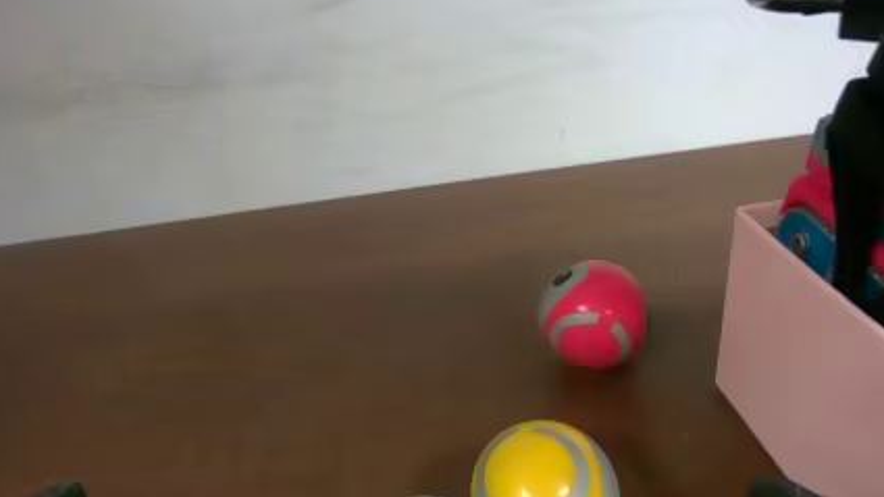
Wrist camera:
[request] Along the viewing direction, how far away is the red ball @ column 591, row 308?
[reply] Roughly 349 mm.
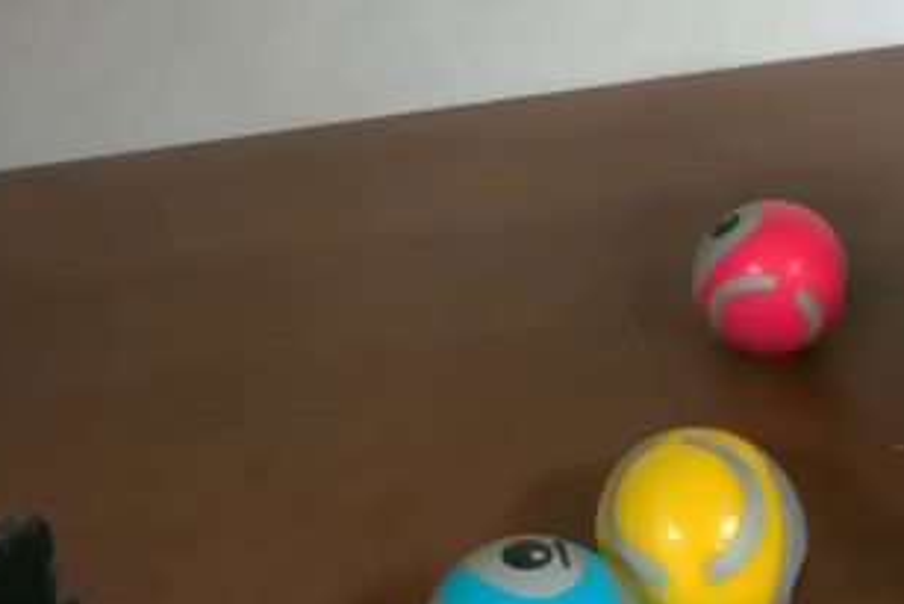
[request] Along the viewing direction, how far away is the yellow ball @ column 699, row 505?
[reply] Roughly 250 mm.
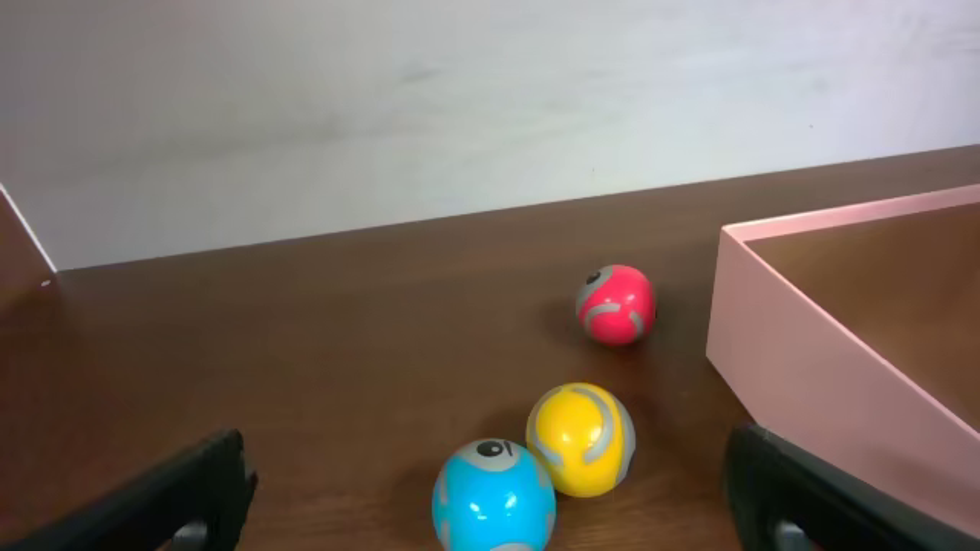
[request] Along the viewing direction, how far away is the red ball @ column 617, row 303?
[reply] Roughly 348 mm.
